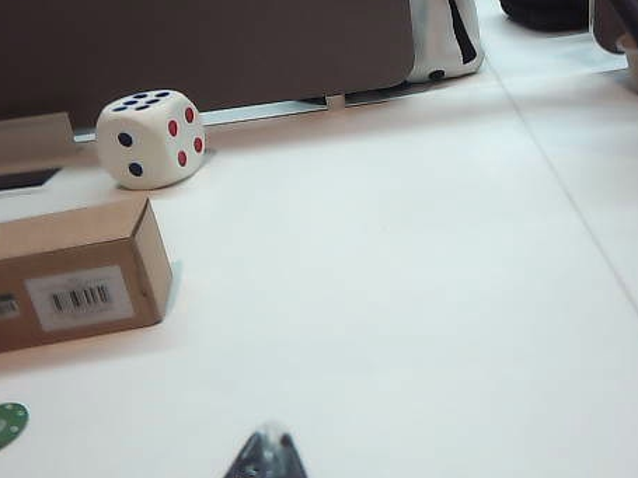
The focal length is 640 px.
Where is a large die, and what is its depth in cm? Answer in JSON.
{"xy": [149, 132], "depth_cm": 61.6}
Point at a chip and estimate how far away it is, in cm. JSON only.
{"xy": [0, 424], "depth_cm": 35.9}
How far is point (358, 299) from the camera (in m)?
0.418
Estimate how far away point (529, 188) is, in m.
0.524
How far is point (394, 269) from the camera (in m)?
0.445
